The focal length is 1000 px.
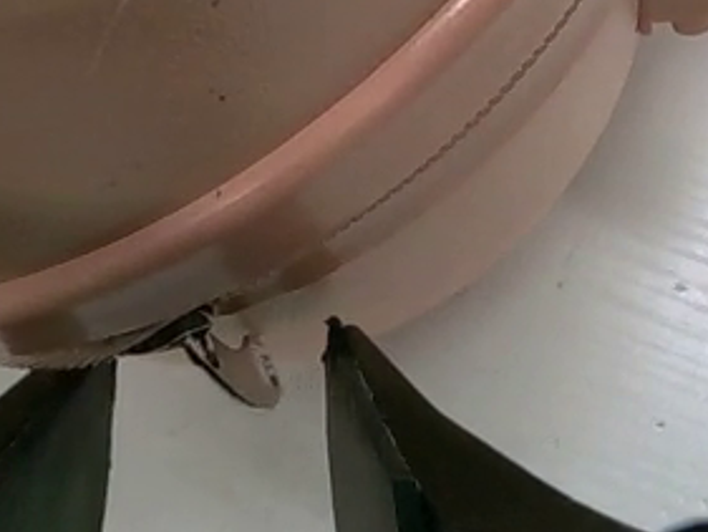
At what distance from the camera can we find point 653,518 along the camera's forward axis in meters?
0.204

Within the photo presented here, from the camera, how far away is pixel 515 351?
22.0cm

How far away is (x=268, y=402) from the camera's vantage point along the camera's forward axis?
8.74 inches

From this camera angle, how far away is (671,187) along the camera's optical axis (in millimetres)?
219

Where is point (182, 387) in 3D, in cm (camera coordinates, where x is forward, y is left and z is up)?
(24.0, 4.2, -2.9)

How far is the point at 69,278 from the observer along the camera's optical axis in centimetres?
10.1

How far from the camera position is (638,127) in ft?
0.736

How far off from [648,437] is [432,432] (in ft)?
0.386

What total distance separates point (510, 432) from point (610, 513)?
0.025 meters

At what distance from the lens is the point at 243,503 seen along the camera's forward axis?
0.228 m

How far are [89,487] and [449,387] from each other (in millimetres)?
112

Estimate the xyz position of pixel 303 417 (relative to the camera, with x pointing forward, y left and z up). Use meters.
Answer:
(0.230, 0.012, -0.034)

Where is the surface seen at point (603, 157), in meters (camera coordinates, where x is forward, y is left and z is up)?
(0.225, -0.054, 0.024)

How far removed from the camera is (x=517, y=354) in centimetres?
22.0

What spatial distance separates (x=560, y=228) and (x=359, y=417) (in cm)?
12.3

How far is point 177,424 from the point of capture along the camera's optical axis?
0.779 ft
